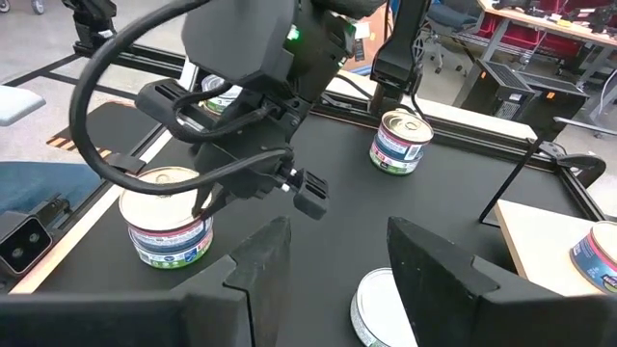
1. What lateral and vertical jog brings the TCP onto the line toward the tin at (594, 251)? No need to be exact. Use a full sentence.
In the wrist camera view, aligning the jaws with the tin at (594, 251) takes a move of 0.32 m right and 0.15 m down.
